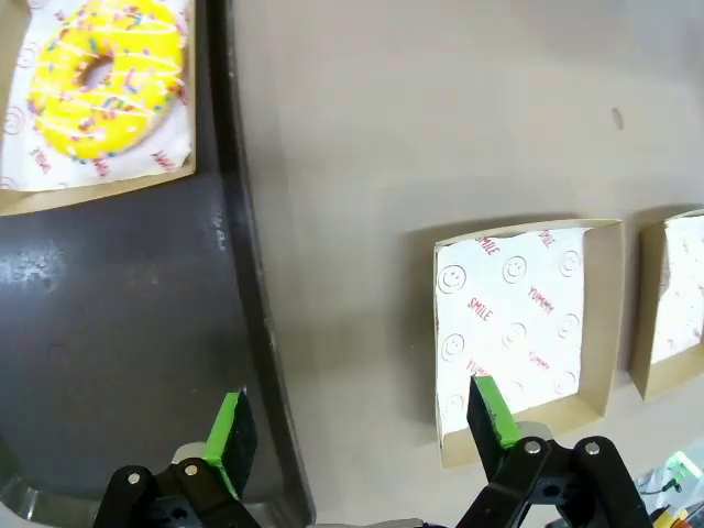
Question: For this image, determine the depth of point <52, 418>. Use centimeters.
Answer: 21.6 cm.

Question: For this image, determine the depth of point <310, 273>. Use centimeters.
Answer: 22.2 cm.

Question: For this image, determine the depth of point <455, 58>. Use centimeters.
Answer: 20.9 cm.

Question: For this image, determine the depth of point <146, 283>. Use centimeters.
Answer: 20.8 cm.

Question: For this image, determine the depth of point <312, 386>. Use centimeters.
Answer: 23.4 cm.

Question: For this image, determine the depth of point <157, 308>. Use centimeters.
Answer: 21.1 cm.

